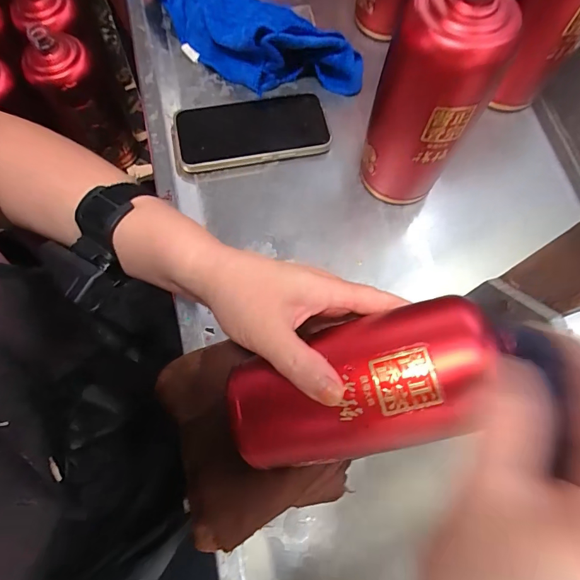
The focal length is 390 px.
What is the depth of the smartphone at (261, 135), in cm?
40.4
